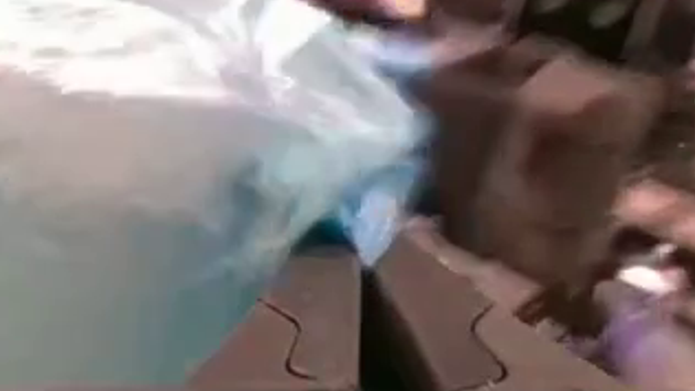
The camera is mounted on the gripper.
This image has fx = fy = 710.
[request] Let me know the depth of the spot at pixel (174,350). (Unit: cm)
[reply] 10.6
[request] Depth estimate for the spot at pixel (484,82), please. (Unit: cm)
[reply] 17.4
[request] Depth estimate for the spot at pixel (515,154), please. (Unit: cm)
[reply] 18.5
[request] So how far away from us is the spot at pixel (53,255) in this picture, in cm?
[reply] 10.4
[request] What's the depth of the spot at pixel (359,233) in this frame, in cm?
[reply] 9.7
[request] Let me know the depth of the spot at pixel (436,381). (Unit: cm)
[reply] 6.6
